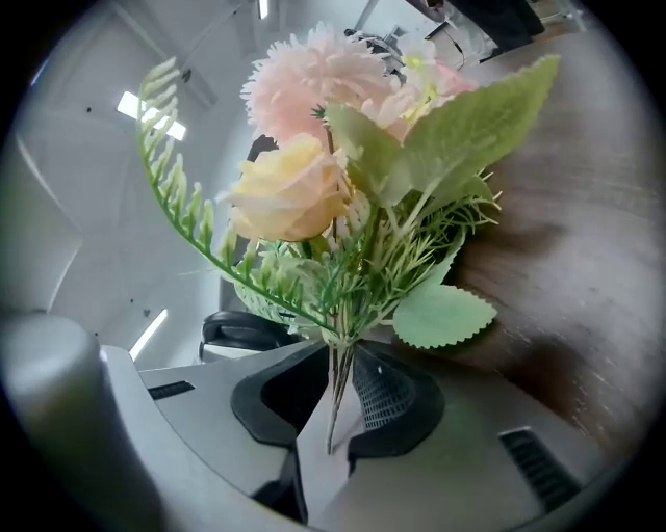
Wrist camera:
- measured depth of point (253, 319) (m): 0.26
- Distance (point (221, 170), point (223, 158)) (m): 0.27
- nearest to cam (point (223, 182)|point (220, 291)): point (223, 182)
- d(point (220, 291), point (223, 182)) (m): 2.54
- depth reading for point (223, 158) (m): 2.42
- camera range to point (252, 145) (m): 2.52
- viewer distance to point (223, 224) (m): 2.86
